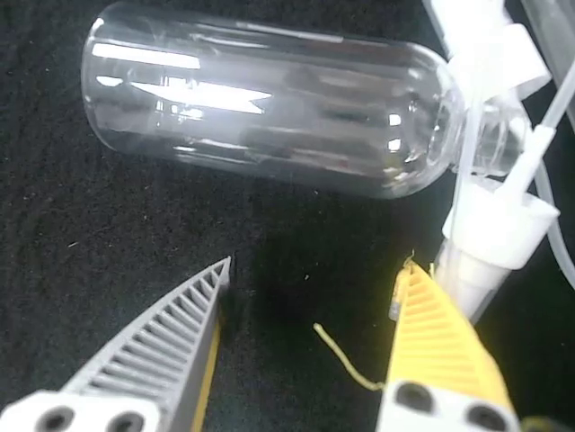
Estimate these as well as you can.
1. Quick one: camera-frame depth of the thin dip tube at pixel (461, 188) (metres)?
0.107 m
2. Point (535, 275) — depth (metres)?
0.124 m
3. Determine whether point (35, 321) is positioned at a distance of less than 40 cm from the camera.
yes
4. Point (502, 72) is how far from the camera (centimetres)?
11.2 cm
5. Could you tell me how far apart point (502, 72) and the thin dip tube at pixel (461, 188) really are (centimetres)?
3.5 cm
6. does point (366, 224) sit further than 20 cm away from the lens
no
